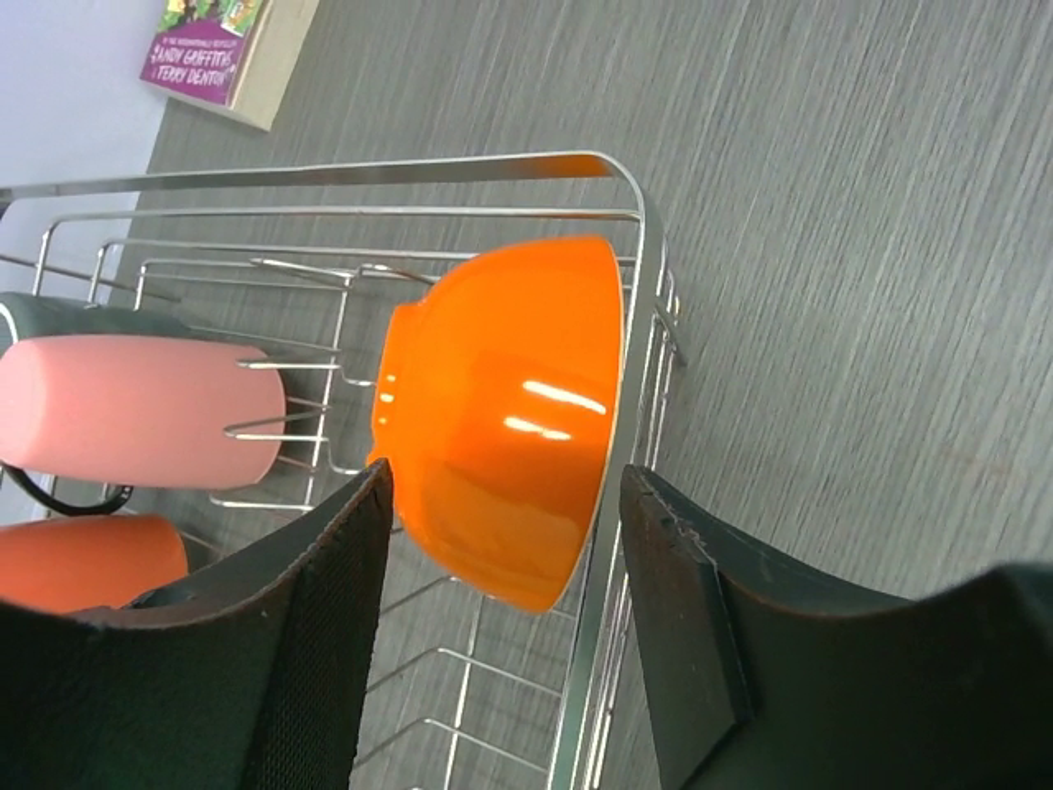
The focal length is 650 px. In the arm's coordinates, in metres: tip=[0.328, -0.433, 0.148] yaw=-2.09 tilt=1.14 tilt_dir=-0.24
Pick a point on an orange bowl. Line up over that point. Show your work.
Orange bowl: pixel (496, 404)
Spot straight below the gripper: (530, 479)
Offset right in the image ~ -0.006 m
Offset up in the image ~ 0.018 m
Image right, in the arm's axes = (cos(yaw), sin(yaw)) = (cos(-2.09), sin(-2.09)) = (-0.496, -0.868)
Image up, in the arm's axes = (-sin(yaw), cos(yaw)) = (0.868, -0.496)
Move = offset right * image right + offset up * image up = -0.006 * (-0.496, -0.868) + 0.018 * (0.868, -0.496) = (0.019, -0.004) m
Goal = tip + move = (0.328, -0.433) + (0.019, -0.004) = (0.347, -0.437) m
Length of the move = sqrt(0.019**2 + (-0.004)**2) = 0.019 m
Lined up before moving (within 0.02 m)? 0.019 < 0.02, so yes
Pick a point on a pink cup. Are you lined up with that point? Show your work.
Pink cup: pixel (125, 410)
Spot straight below the gripper: (530, 479)
Offset right in the image ~ -0.207 m
Offset up in the image ~ 0.036 m
Image right, in the arm's axes = (cos(yaw), sin(yaw)) = (cos(-2.09), sin(-2.09)) = (-0.496, -0.868)
Image up, in the arm's axes = (-sin(yaw), cos(yaw)) = (0.868, -0.496)
Move = offset right * image right + offset up * image up = -0.207 * (-0.496, -0.868) + 0.036 * (0.868, -0.496) = (0.134, 0.162) m
Goal = tip + move = (0.328, -0.433) + (0.134, 0.162) = (0.462, -0.271) m
Length of the move = sqrt(0.134**2 + 0.162**2) = 0.210 m
Lined up (within 0.02 m)? 0.210 >= 0.02, so no
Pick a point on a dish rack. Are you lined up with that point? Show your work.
Dish rack: pixel (491, 695)
Spot straight below the gripper: (530, 479)
Offset right in the image ~ -0.092 m
Offset up in the image ~ -0.088 m
Image right, in the arm's axes = (cos(yaw), sin(yaw)) = (cos(-2.09), sin(-2.09)) = (-0.496, -0.868)
Image up, in the arm's axes = (-sin(yaw), cos(yaw)) = (0.868, -0.496)
Move = offset right * image right + offset up * image up = -0.092 * (-0.496, -0.868) + (-0.088) * (0.868, -0.496) = (-0.031, 0.124) m
Goal = tip + move = (0.328, -0.433) + (-0.031, 0.124) = (0.297, -0.309) m
Length of the move = sqrt((-0.031)**2 + 0.124**2) = 0.128 m
Lined up (within 0.02 m)? 0.128 >= 0.02, so no
